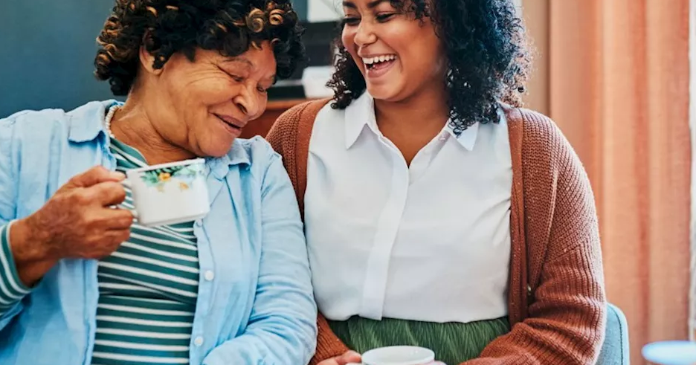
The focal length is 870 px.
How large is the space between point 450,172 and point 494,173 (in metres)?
0.07

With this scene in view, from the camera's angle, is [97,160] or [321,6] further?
[321,6]

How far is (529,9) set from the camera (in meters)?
2.81

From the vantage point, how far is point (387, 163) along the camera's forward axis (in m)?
1.46

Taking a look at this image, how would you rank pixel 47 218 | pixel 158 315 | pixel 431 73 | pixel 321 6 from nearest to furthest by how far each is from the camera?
pixel 47 218
pixel 158 315
pixel 431 73
pixel 321 6

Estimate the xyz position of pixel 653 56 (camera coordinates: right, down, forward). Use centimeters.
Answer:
(88, -36, 253)

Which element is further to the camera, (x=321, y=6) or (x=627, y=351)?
(x=321, y=6)

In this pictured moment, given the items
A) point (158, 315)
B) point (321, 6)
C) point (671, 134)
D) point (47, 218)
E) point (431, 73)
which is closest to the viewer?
point (47, 218)

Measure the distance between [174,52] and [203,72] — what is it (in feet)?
0.19

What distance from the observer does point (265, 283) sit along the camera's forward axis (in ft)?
4.37

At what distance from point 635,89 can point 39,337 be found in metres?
1.96

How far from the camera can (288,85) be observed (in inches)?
125

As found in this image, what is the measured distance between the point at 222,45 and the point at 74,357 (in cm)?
50

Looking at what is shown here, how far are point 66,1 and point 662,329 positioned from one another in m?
2.31

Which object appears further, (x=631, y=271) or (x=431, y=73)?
(x=631, y=271)

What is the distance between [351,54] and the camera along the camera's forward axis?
154 cm

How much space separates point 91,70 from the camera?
3.24 meters

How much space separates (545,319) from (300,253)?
1.28 ft

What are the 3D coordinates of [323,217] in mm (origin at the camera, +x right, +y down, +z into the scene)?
(-41, 58, 1444)

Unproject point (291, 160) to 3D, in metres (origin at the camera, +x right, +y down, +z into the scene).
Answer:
(-0.10, -0.04, 1.53)

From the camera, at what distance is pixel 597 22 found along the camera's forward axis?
103 inches

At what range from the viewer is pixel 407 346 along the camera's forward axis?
122 cm

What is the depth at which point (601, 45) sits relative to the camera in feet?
8.56
